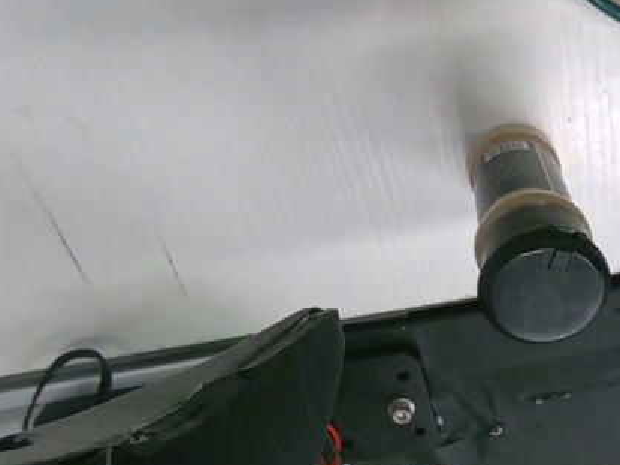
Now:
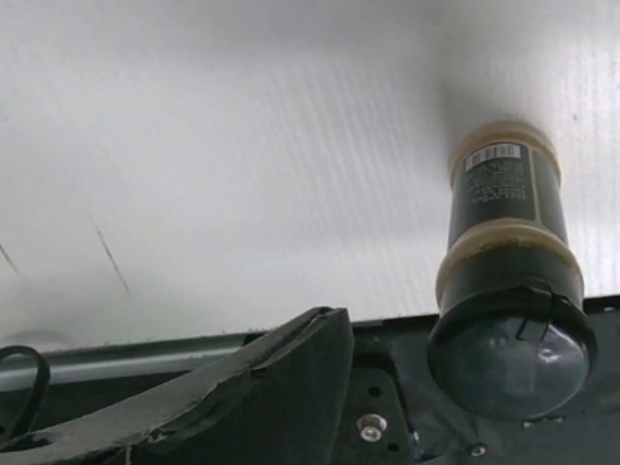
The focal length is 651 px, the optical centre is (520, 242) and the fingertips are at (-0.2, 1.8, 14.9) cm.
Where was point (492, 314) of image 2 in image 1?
[527, 250]
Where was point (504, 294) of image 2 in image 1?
[535, 235]
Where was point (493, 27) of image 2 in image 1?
[500, 46]
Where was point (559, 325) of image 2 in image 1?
[581, 253]
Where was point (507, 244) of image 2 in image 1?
[530, 204]
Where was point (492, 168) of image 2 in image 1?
[508, 157]
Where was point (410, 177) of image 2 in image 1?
[433, 176]
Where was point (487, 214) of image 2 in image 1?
[510, 188]
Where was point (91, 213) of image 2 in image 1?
[157, 223]
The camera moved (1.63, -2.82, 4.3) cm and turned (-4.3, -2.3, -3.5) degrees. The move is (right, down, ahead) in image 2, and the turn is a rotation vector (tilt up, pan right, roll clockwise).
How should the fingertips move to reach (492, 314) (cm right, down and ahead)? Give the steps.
Same point in image 1: (527, 250)
Lens distortion: small
With the camera's turn undone = (527, 250) rotated by (4.3, 2.3, 3.5) degrees = (554, 202)
Disparity in y = 202 − 314 = -112 px
Pixels from centre = 202 − 242 = -40 px
Depth = (focal length × move down − pixels from centre × move ahead) / disparity = (651 × (-2.82) − (-40) × 4.3) / (-112) = (-1835.82 − (-172)) / (-112) = -1663.82 / (-112) = 14.9 cm
Right of the camera = (x − centre x) × depth / focal length = (492 − 520) × 14.9 / 651 = -0.6 cm
Down from the camera = (y − centre y) × depth / focal length = (314 − 242) × 14.9 / 651 = 1.6 cm
From the fingertips = (right, down, depth) − fingertips = (-0.6, 1.6, 14.9) − (-0.2, 1.8, 14.9) = (-0.4, -0.2, 0.0) cm
Between the fingers? yes
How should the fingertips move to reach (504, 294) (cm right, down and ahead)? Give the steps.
Same point in image 1: (535, 235)
Lens distortion: small
With the camera's turn undone = (535, 235) rotated by (4.3, 2.3, 3.5) degrees = (563, 188)
Disparity in y = 188 − 294 = -106 px
Pixels from centre = 188 − 242 = -54 px
Depth = (focal length × move down − pixels from centre × move ahead) / disparity = (651 × (-2.82) − (-54) × 4.3) / (-106) = (-1835.82 − (-232.2)) / (-106) = -1603.62 / (-106) = 15.1 cm
Right of the camera = (x − centre x) × depth / focal length = (504 − 520) × 15.1 / 651 = -0.4 cm
Down from the camera = (y − centre y) × depth / focal length = (294 − 242) × 15.1 / 651 = 1.2 cm
From the fingertips = (right, down, depth) − fingertips = (-0.4, 1.2, 15.1) − (-0.2, 1.8, 14.9) = (-0.2, -0.6, 0.2) cm
Between the fingers? maybe
